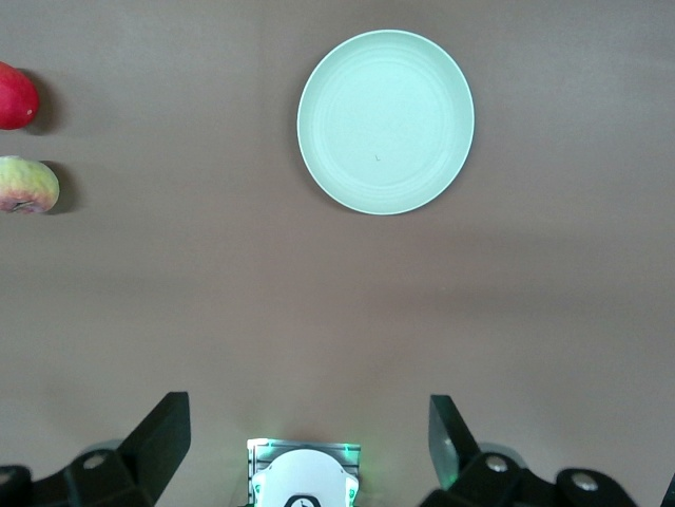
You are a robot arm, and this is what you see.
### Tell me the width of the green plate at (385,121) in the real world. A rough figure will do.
Around 23 cm.

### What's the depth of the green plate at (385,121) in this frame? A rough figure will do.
Around 53 cm.

